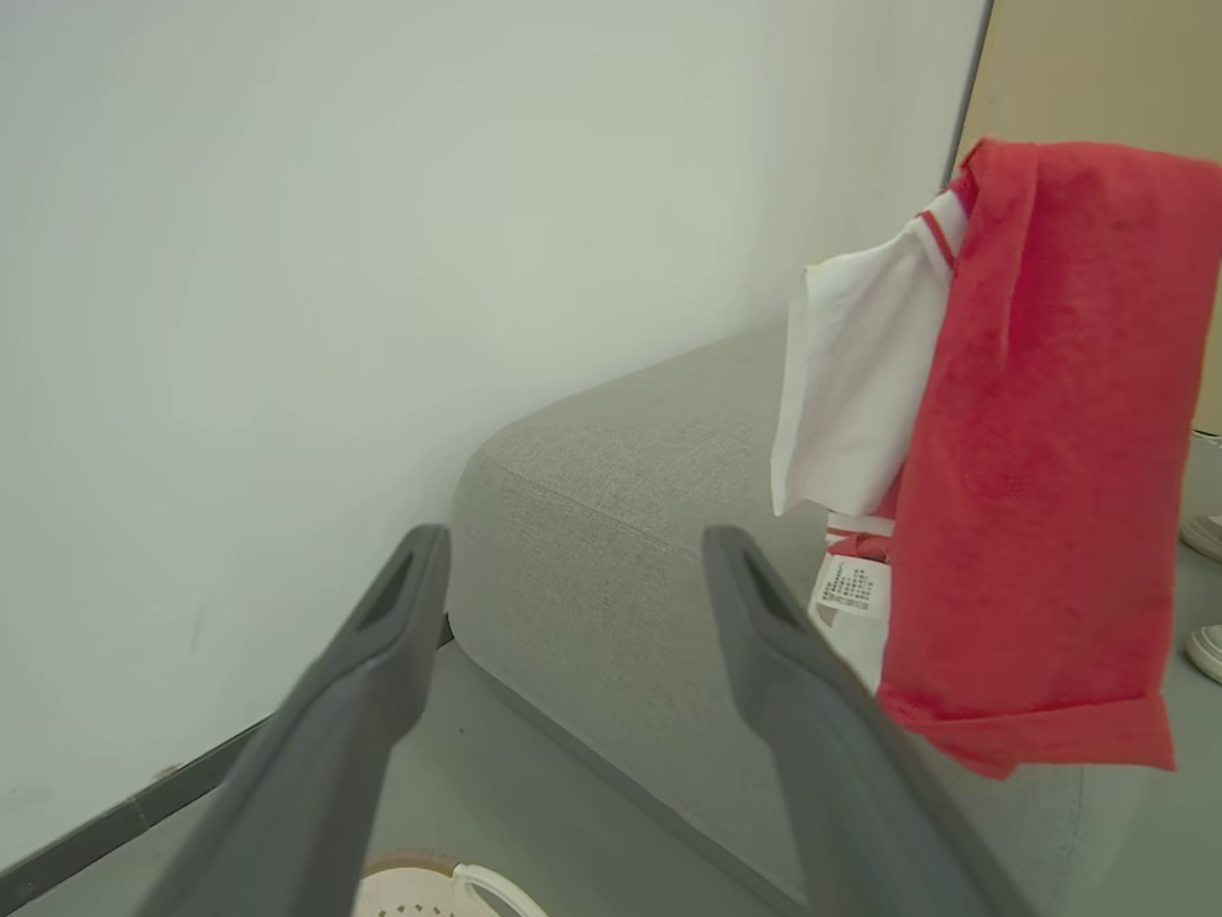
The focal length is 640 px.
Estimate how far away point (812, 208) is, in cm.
114.8
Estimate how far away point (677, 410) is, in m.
0.601
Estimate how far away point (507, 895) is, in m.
0.377
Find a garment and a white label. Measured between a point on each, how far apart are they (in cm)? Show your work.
Garment: pixel (1035, 541), depth ≈ 21.5 cm
White label: pixel (854, 580), depth ≈ 26.7 cm
Difference across the image ≈ 4.7 cm
Depth difference = 26.7 - 21.5 = 5.2 cm
Total distance = √(difference across the image² + depth difference²) = √(4.7² + 5.2²) = 7.0 cm
